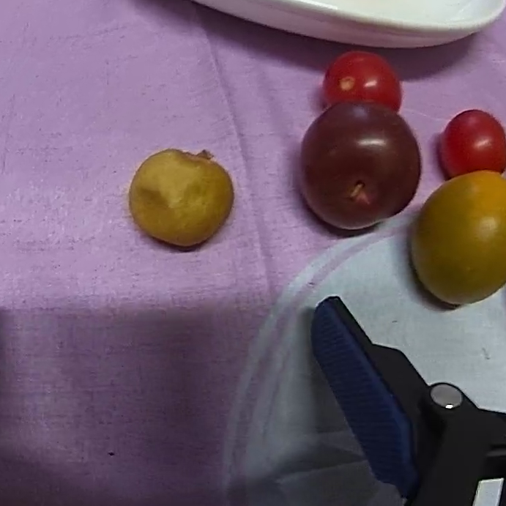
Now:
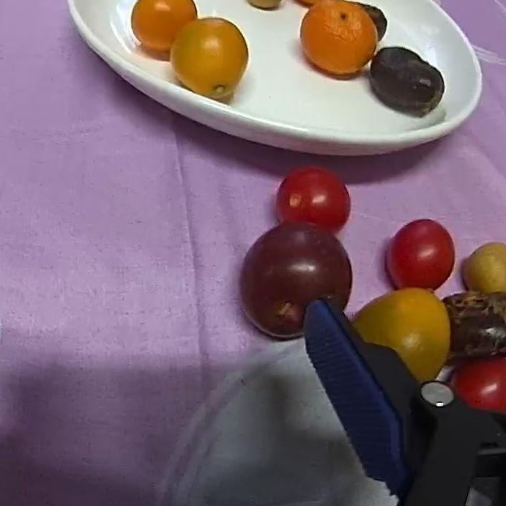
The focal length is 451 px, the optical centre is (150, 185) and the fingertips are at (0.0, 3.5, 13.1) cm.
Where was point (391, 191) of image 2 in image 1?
[430, 90]
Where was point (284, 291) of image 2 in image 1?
[355, 166]
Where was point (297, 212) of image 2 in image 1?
[350, 96]
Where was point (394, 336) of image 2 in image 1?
[473, 217]
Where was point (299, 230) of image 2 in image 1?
[359, 106]
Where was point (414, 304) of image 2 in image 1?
[486, 184]
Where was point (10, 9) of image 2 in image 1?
out of view
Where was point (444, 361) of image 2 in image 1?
out of view
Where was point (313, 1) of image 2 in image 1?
out of view
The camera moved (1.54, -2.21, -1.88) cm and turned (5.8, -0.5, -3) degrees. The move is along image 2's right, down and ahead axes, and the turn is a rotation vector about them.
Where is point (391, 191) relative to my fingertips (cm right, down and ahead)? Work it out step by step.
Same point in image 1: (430, 90)
Lens distortion: too large to triangulate
Depth by eye ≈ 19.2 cm
Right of the camera ≈ 11.5 cm
Down from the camera ≈ 0.3 cm
Offset = (right, down, depth) - fingertips = (11.5, 0.3, 19.2) - (0.0, 3.5, 13.1) = (11.5, -3.2, 6.1) cm
Between the fingers? no
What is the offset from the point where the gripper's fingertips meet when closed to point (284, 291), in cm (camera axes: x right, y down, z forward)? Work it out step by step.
Same point in image 1: (355, 166)
Lens distortion: too large to triangulate
Depth by eye ≈ 13.1 cm
Right of the camera ≈ 4.1 cm
Down from the camera ≈ 3.2 cm
Offset = (right, down, depth) - fingertips = (4.1, 3.2, 13.1) - (0.0, 3.5, 13.1) = (4.1, -0.3, 0.0) cm
Between the fingers? maybe
